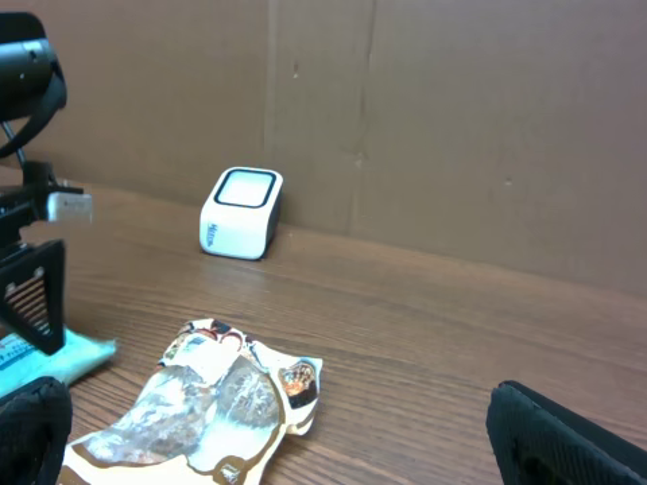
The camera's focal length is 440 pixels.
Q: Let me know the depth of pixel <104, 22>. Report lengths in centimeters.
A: 67.7 cm
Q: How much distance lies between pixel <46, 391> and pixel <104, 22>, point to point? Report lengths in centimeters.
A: 77.3 cm
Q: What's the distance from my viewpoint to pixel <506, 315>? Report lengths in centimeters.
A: 49.5 cm
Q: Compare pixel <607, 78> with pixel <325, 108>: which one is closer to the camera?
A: Pixel <607, 78>
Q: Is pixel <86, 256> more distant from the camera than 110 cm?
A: No
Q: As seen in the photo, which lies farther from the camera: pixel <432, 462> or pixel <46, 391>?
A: Pixel <432, 462>
